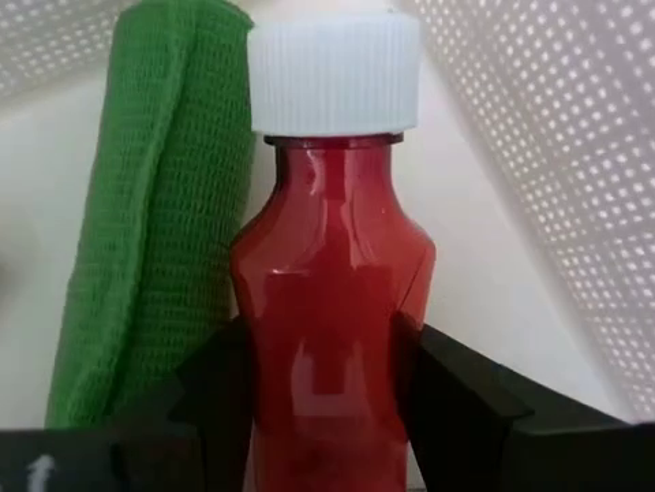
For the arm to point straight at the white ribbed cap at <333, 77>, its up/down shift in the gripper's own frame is 5.7 cm up.
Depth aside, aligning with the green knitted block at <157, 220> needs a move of 3.6 cm left and 2.9 cm up.
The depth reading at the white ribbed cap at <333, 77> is 7.0 cm.
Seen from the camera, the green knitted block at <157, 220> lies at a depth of 9.5 cm.
